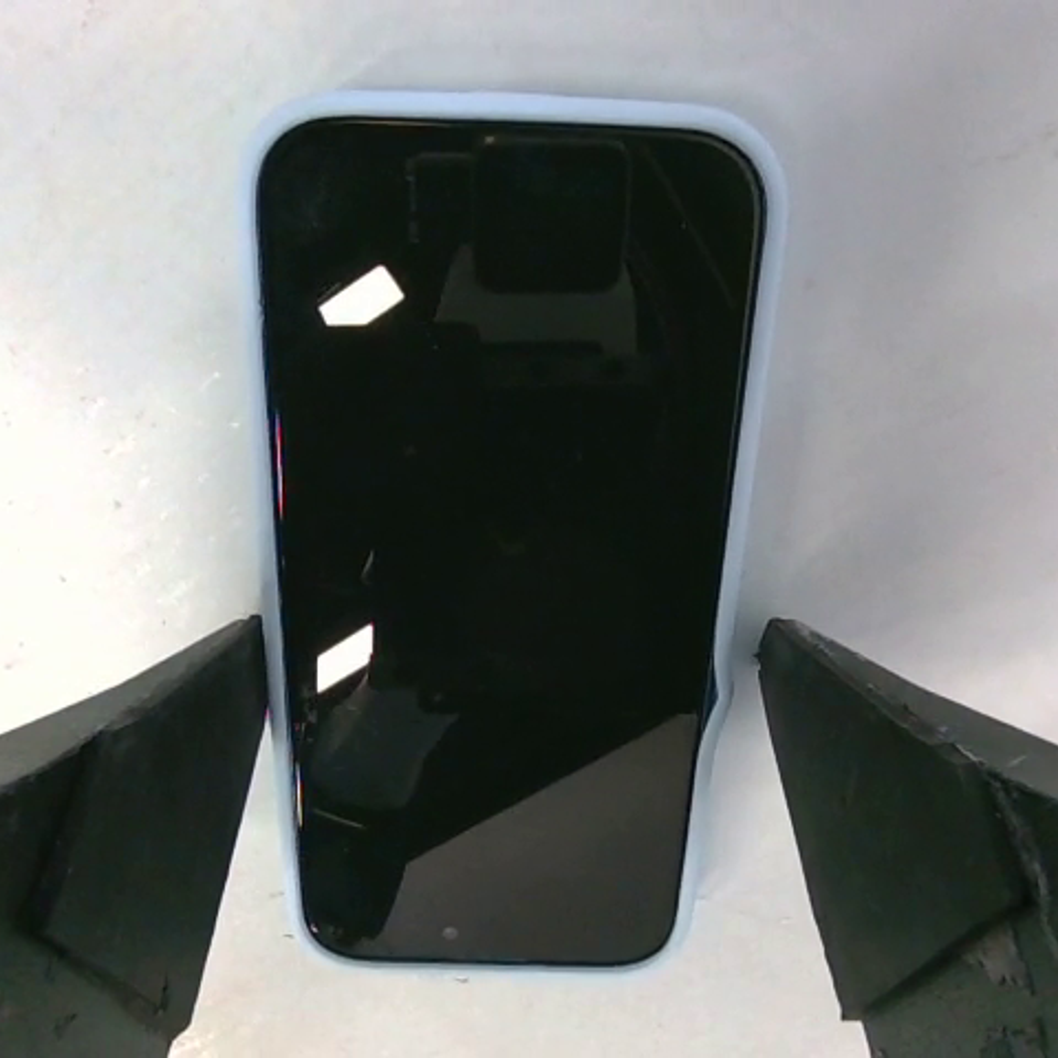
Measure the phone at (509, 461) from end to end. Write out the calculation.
True size ≈ 15.8 cm
Endpoints: (498, 964), (518, 98)
Size in the image = √((518 − 498)² + (964 − 98)²) = 866 px
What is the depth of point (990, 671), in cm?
15.5
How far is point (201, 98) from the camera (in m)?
0.126
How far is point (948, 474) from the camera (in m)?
0.143
